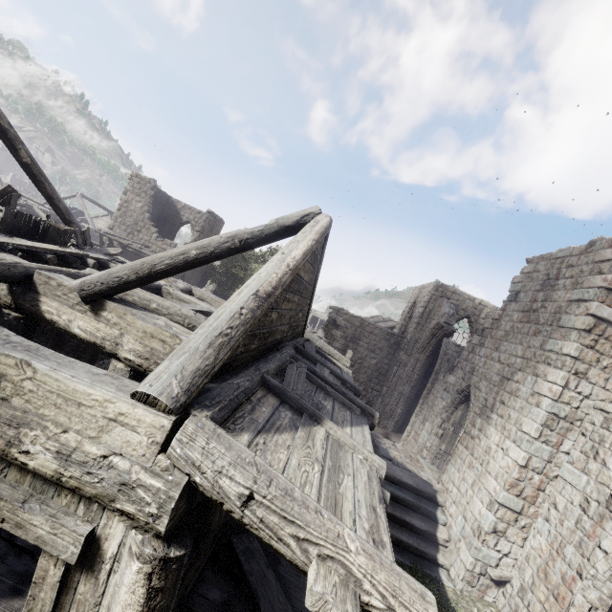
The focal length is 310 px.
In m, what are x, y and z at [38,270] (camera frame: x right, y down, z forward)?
(-4.79, -0.64, 5.49)

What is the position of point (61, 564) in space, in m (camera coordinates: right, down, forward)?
(-1.91, 2.02, 2.39)

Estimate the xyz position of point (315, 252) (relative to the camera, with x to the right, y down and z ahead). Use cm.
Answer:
(19, -112, 647)

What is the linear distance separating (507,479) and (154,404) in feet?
33.4

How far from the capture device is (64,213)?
10.6 metres

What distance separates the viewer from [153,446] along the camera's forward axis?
2.44m

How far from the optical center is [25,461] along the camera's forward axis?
246 cm

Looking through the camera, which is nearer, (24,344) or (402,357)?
(24,344)

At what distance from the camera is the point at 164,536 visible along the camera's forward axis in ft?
7.62

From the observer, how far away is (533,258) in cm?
1223

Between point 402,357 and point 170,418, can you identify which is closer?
point 170,418

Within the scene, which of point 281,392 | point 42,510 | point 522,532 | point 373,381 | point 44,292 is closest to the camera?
point 42,510

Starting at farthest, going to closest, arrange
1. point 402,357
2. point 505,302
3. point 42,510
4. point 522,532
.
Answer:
point 402,357
point 505,302
point 522,532
point 42,510

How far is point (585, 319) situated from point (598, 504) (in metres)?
4.55

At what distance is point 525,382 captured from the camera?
967cm

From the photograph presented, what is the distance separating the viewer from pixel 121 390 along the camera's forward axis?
2652mm

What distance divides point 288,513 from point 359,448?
2408 millimetres

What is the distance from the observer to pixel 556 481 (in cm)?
850

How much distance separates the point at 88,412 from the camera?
252cm

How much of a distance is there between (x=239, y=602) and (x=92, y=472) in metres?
3.71

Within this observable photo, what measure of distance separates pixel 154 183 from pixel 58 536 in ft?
84.9

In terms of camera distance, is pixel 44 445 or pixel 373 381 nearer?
pixel 44 445

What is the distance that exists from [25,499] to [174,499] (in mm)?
1279
